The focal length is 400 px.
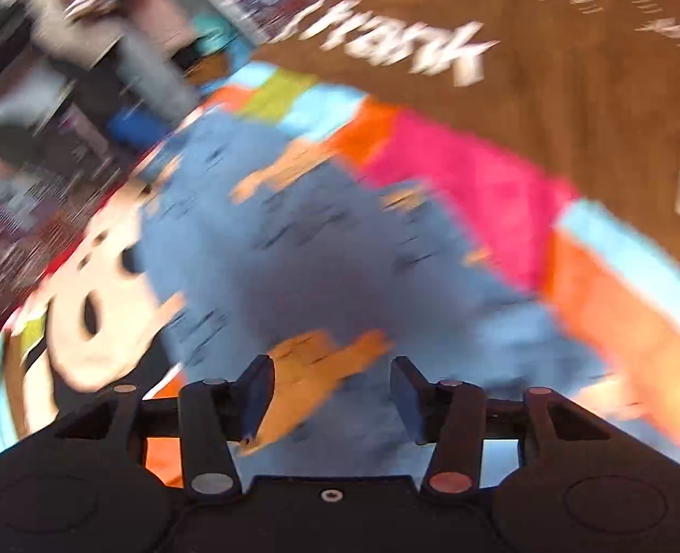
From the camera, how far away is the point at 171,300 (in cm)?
27.1

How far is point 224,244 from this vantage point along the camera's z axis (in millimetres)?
276

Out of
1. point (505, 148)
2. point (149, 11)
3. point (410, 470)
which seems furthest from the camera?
point (149, 11)

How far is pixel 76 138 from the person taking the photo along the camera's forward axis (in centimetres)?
23.0

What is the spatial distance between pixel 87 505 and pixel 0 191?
868mm

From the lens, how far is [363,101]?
1.011 feet

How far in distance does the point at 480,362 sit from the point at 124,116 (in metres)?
0.29

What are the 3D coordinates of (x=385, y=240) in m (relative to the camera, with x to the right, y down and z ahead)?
(0.025, -0.020, 0.224)

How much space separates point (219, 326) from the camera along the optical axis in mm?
246

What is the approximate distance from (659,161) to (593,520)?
0.744 ft

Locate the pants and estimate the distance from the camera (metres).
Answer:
[328, 269], 0.235 metres

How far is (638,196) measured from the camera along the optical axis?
17.6cm

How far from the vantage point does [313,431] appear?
0.635 ft

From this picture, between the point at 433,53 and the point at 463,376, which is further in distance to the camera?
the point at 433,53

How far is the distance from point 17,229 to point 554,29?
3.074ft

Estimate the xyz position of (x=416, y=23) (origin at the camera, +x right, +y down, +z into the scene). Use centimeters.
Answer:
(7.3, -23.7, 32.3)

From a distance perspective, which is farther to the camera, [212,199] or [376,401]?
[212,199]

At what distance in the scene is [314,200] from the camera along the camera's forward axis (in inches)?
10.11
